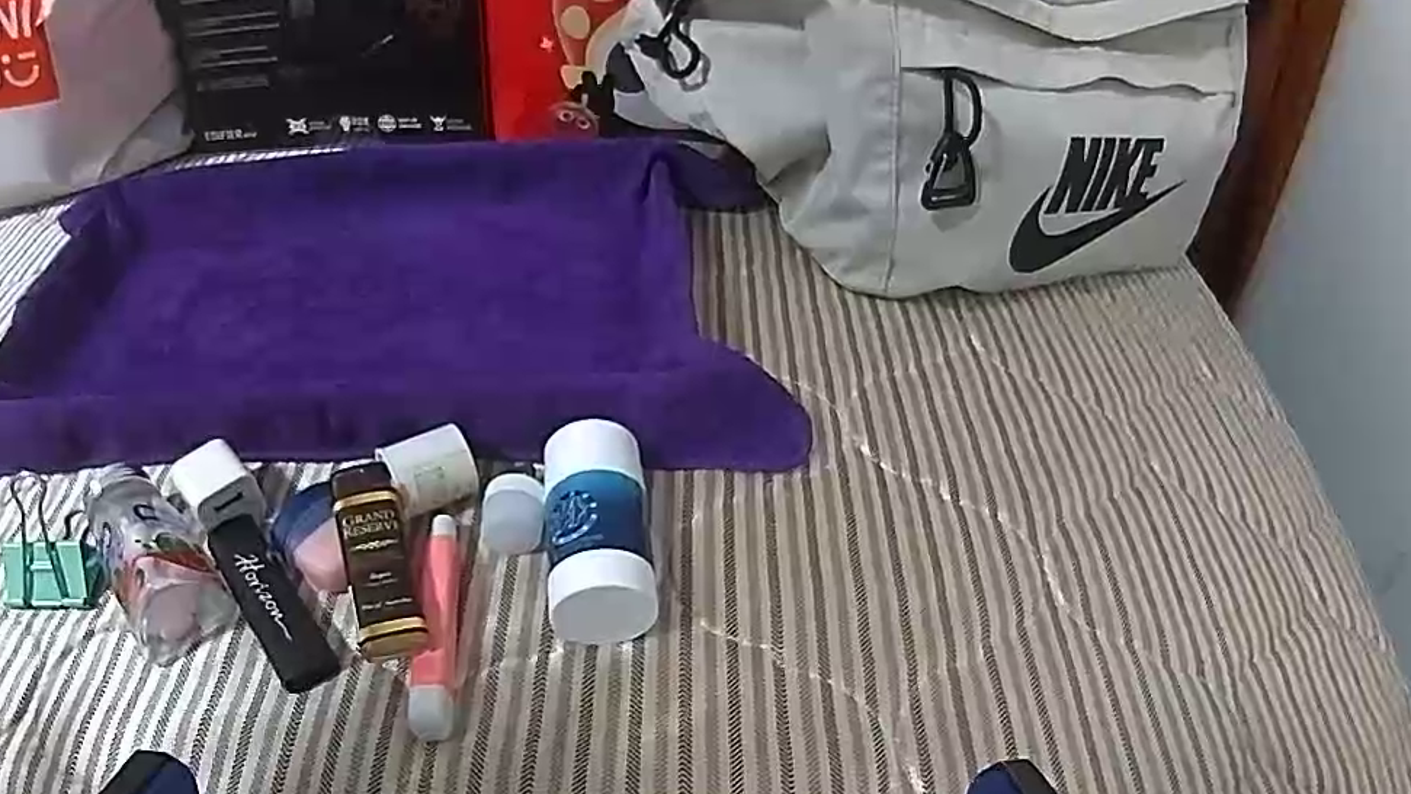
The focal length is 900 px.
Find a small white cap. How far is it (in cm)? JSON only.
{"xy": [602, 594], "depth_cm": 28.3}
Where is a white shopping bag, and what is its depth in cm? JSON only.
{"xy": [37, 61], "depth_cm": 42.9}
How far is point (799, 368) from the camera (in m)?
0.400
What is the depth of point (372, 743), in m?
0.278
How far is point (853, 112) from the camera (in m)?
0.367
